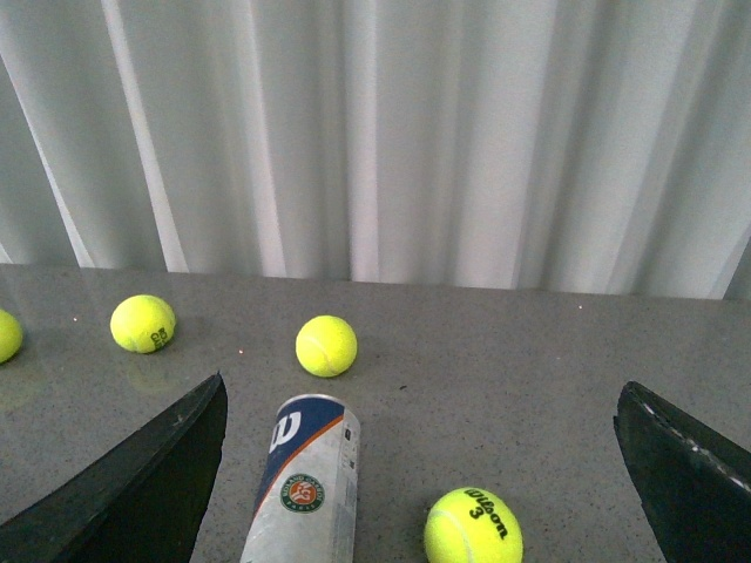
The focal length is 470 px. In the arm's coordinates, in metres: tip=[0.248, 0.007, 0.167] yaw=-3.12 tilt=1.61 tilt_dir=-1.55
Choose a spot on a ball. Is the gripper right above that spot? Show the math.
Ball: at (326, 345)
Spot straight below the gripper: below the picture
Gap right in the picture ≈ -0.069 m
Gap up in the picture ≈ 0.336 m
Picture right, in the arm's axes = (cos(yaw), sin(yaw)) = (cos(-3.12), sin(-3.12)) = (-1.000, -0.022)
Picture up, in the arm's axes = (-sin(yaw), cos(yaw)) = (0.022, -1.000)
Move = gap right · picture right + gap up · picture up = -0.069 · (-1.000, -0.022) + 0.336 · (0.022, -1.000) = (0.076, -0.334) m
New position = tip + move = (0.248, 0.007) + (0.076, -0.334) = (0.324, -0.327) m
Length of the move = √(0.076² + (-0.334)²) = 0.343 m
Lined up (within 0.02 m)? 0.343 ≥ 0.02, so no
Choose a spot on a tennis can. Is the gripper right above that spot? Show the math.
Tennis can: at (306, 486)
Spot straight below the gripper: below the picture
Gap right in the picture ≈ -0.063 m
Gap up in the picture ≈ 0.147 m
Picture right, in the arm's axes = (cos(yaw), sin(yaw)) = (cos(-3.12), sin(-3.12)) = (-1.000, -0.022)
Picture up, in the arm's axes = (-sin(yaw), cos(yaw)) = (0.022, -1.000)
Move = gap right · picture right + gap up · picture up = -0.063 · (-1.000, -0.022) + 0.147 · (0.022, -1.000) = (0.066, -0.146) m
New position = tip + move = (0.248, 0.007) + (0.066, -0.146) = (0.314, -0.139) m
Length of the move = √(0.066² + (-0.146)²) = 0.160 m
Lined up (within 0.02 m)? 0.160 ≥ 0.02, so no
